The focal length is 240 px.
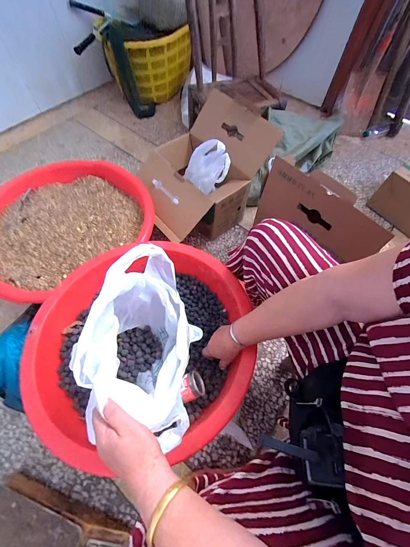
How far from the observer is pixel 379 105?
1.41 m

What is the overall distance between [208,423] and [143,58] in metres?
1.86

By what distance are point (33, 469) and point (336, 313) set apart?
87.0cm

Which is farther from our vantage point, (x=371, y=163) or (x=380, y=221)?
(x=371, y=163)

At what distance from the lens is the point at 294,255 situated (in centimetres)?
42.2

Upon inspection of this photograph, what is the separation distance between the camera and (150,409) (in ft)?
1.09

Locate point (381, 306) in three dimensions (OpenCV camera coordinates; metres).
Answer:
(0.210, 0.040, 0.285)

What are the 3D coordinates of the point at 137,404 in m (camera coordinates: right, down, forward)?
(-0.091, 0.176, 0.325)

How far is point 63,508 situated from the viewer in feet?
1.89

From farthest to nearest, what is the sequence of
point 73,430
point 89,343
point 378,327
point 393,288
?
point 73,430 → point 89,343 → point 378,327 → point 393,288

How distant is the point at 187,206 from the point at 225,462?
0.83 meters

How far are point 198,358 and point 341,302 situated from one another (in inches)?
15.16

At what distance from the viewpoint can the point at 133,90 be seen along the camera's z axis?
159.3 centimetres

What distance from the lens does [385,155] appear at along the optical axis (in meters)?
1.36

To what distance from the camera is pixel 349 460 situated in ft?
0.88

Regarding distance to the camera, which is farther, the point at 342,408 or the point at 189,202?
the point at 189,202

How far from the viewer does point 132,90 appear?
1588mm

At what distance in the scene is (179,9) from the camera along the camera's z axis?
135.5 centimetres

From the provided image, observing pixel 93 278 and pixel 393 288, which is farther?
pixel 93 278

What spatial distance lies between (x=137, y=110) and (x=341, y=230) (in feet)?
5.08

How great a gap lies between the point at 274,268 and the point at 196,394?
31.7cm

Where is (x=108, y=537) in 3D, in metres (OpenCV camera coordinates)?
(-0.225, 0.614, 0.561)

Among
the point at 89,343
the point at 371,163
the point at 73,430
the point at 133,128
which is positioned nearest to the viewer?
the point at 89,343
